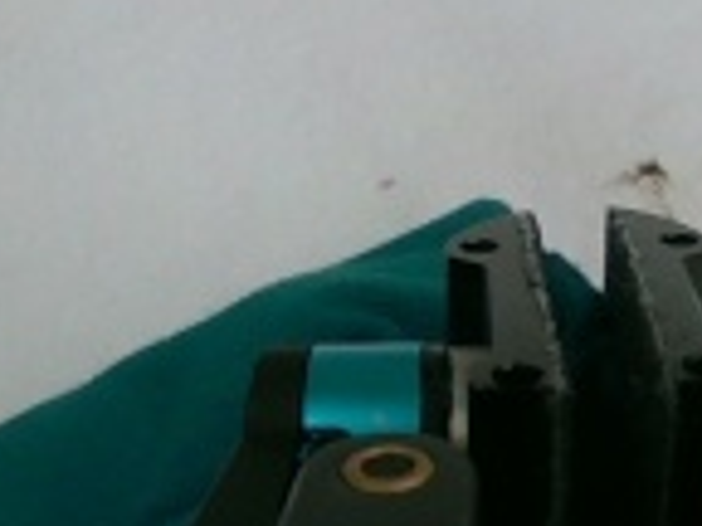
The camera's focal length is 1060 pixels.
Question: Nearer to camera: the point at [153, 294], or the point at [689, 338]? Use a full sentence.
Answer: Out of the point at [153, 294] and the point at [689, 338], closest to the camera is the point at [689, 338].

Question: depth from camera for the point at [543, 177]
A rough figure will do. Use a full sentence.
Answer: The range from the camera to the point at [543, 177] is 177 millimetres.

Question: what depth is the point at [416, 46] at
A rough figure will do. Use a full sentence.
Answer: The point at [416, 46] has a depth from the camera of 198 millimetres.

